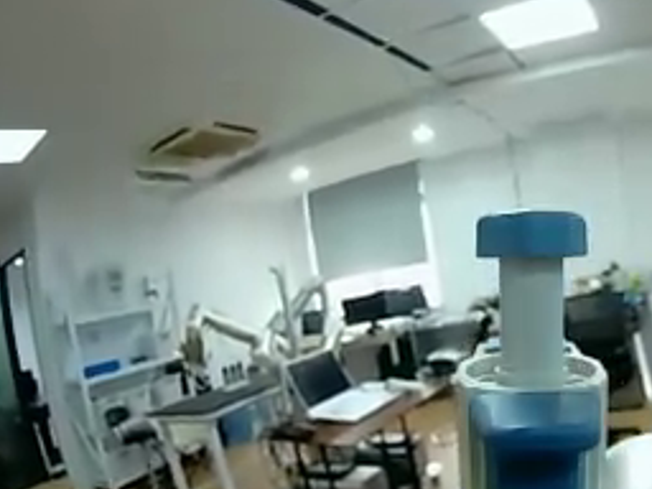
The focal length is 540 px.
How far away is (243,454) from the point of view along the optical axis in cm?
452.3

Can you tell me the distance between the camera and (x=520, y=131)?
16.739ft

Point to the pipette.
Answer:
(533, 406)

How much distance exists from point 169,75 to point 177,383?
2925mm

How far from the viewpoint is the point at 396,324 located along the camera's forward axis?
5.691 metres

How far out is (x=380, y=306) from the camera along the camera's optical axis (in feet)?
19.320

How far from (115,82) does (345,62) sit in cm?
141.8

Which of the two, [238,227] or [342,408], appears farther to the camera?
[238,227]

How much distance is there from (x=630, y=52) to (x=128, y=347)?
4.734 m

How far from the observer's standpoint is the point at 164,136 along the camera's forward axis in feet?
13.155

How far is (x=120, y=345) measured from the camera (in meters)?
4.699

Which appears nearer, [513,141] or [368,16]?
[368,16]

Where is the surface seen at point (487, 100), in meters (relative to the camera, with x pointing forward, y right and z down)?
(4.041, 1.205, -1.155)

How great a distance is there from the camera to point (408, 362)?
5445mm

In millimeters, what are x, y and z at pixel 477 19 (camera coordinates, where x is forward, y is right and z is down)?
(2824, 761, -1302)

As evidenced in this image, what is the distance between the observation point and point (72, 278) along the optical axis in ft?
14.747

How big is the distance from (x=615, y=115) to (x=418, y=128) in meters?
1.922

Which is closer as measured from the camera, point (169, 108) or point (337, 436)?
point (337, 436)
